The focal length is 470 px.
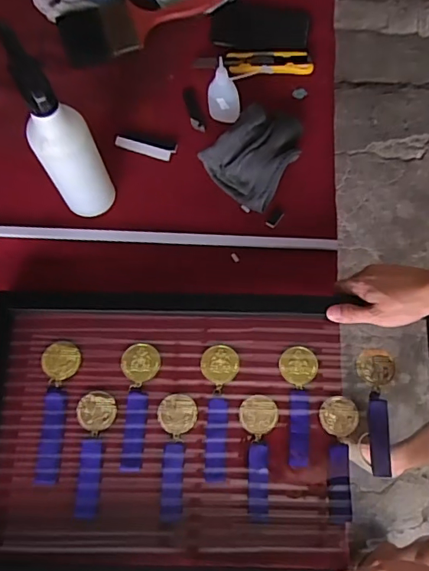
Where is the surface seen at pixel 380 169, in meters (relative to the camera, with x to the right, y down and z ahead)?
(0.538, -0.368, 1.543)

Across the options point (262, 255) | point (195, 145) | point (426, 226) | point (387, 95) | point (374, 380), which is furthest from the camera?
point (387, 95)

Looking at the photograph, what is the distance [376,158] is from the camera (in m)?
1.561

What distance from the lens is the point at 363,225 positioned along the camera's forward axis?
4.826 feet

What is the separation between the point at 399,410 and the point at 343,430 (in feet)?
2.668

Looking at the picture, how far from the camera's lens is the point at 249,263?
2.164ft

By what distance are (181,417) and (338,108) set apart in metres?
1.365

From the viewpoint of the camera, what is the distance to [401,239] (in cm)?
144.8

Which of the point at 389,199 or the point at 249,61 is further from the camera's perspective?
the point at 389,199

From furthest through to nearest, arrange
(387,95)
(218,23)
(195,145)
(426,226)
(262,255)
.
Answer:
(387,95) > (426,226) > (218,23) > (195,145) > (262,255)

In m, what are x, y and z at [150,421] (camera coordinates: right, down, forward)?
(-0.096, 0.206, 0.704)

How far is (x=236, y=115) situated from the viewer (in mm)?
725

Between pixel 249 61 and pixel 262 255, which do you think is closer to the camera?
pixel 262 255

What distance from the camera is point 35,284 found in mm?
650

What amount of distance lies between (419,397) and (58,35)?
3.819 ft

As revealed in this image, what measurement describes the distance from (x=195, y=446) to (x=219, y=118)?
49.0cm

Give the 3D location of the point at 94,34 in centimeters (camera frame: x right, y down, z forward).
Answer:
(-18.2, -38.5, 80.5)

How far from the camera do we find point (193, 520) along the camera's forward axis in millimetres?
642

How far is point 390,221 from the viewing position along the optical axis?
1.475 m

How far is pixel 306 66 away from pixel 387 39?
3.982 ft

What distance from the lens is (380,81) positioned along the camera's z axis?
1.689m

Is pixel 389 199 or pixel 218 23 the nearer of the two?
pixel 218 23

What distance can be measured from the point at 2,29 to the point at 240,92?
0.316 meters
